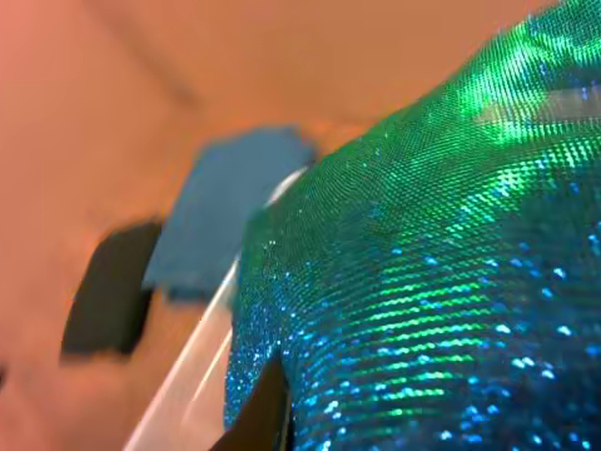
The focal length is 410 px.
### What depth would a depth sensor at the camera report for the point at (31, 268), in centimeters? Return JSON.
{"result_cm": 89.5}

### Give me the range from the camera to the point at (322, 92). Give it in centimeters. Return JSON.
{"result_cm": 68.0}

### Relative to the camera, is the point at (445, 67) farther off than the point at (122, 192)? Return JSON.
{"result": false}

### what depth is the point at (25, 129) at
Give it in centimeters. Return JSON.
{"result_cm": 83.0}

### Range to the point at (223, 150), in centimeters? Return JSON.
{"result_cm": 71.8}

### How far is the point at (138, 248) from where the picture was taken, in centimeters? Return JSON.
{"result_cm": 71.3}

